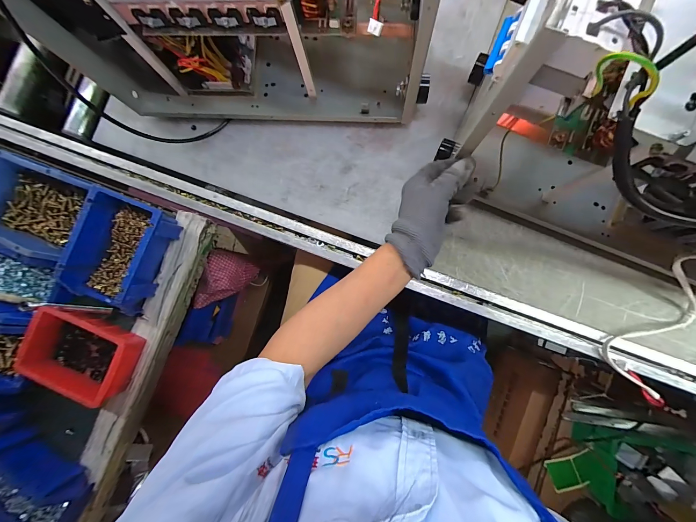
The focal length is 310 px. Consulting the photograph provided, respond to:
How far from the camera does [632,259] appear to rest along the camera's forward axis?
1.418 ft

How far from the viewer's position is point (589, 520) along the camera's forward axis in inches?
28.63

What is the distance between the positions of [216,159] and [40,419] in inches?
19.34

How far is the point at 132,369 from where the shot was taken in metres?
0.464

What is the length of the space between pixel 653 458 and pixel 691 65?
864mm

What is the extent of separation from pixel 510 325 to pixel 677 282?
0.214 meters

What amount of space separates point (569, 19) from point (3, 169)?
760 mm

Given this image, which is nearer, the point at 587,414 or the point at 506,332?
the point at 587,414

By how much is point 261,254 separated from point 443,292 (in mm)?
475

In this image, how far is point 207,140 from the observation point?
51.3cm

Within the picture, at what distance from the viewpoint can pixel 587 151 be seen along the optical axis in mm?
330

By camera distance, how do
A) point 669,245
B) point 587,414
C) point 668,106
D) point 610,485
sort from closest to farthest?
point 668,106, point 669,245, point 610,485, point 587,414

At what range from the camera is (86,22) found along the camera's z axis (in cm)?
37.3

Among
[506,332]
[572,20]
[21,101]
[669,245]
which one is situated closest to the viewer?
[572,20]

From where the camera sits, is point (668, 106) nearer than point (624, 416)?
Yes

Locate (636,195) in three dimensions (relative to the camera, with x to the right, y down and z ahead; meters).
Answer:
(0.250, -0.057, 0.265)

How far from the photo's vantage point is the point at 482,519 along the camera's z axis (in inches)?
7.93

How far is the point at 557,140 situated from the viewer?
0.333 meters

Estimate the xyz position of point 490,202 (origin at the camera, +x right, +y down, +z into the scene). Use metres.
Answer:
(0.216, -0.089, 0.464)

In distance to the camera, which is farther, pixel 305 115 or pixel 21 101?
pixel 21 101

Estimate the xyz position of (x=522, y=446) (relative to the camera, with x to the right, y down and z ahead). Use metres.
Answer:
(0.494, 0.526, 0.867)

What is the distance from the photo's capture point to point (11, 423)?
0.470 meters

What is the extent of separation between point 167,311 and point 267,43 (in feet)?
1.492
